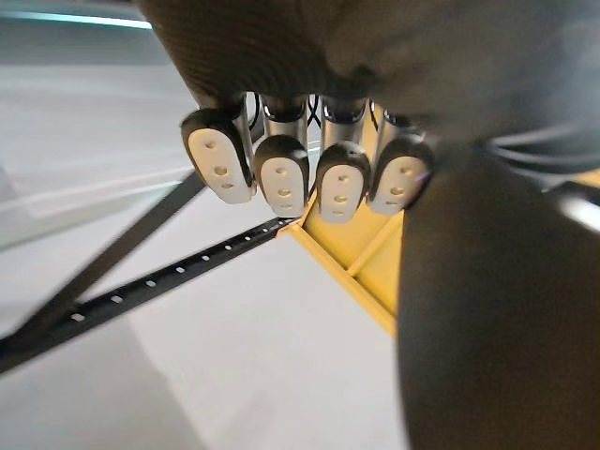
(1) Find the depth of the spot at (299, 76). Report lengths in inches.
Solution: around 2.6 inches
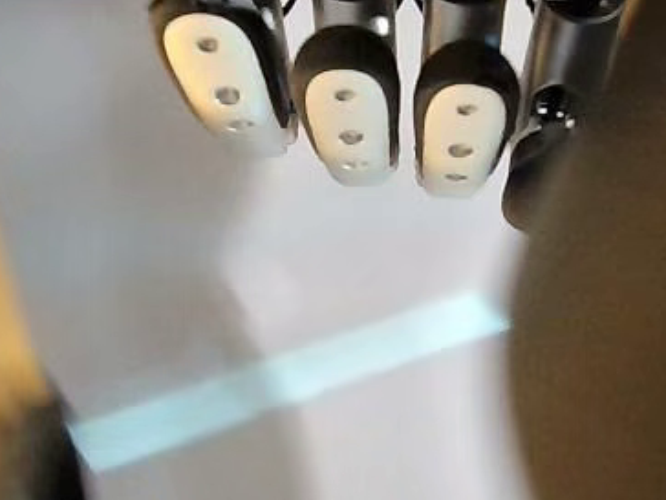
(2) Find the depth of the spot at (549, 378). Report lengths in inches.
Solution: around 2.4 inches
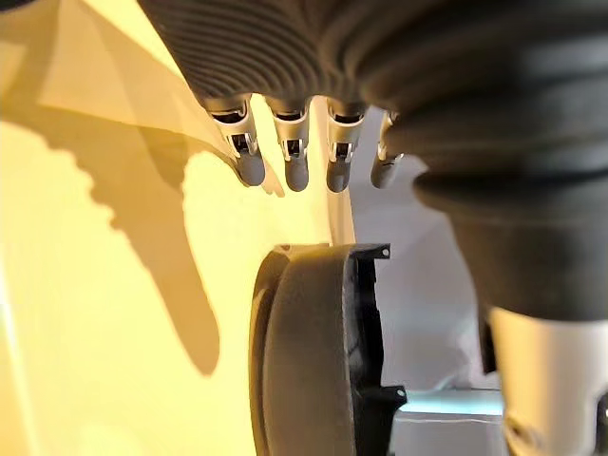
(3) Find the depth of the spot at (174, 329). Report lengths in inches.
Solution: around 3.5 inches
